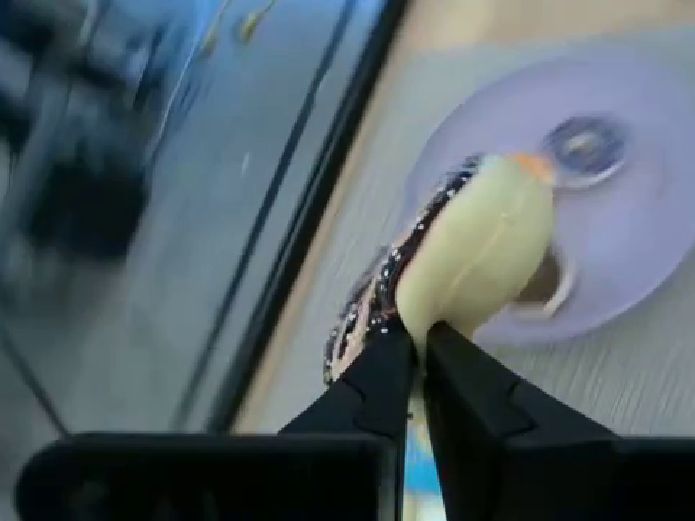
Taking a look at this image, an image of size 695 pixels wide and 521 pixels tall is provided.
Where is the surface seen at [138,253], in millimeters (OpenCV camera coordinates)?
(-1058, -32, 2405)

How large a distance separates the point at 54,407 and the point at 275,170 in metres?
1.710

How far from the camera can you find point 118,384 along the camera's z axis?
2.139 meters

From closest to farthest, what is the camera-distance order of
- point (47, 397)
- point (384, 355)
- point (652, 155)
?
1. point (384, 355)
2. point (652, 155)
3. point (47, 397)

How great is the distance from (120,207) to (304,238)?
2.391 metres

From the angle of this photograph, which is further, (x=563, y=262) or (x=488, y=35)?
(x=488, y=35)

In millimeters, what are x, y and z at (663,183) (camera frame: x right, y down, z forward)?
(185, -45, 267)

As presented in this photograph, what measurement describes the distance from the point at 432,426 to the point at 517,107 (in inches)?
12.25

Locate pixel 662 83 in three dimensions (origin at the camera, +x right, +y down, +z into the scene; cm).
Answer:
(20.2, -11.4, 29.3)

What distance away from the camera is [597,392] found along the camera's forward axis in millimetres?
260

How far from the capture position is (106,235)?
8.425ft

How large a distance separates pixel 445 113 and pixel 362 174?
8.9 cm

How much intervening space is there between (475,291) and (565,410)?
0.142 ft

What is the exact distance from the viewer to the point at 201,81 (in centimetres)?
260.7

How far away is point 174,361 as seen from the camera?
193.3 centimetres

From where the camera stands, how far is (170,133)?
2632 mm

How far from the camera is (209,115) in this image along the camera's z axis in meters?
2.442

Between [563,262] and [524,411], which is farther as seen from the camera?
[563,262]

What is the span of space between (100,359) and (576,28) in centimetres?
246.9

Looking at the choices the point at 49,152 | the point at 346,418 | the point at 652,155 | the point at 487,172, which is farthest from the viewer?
the point at 49,152

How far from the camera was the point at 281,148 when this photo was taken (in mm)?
1963

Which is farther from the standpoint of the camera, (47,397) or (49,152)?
(47,397)

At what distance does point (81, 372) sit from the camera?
236.6 centimetres
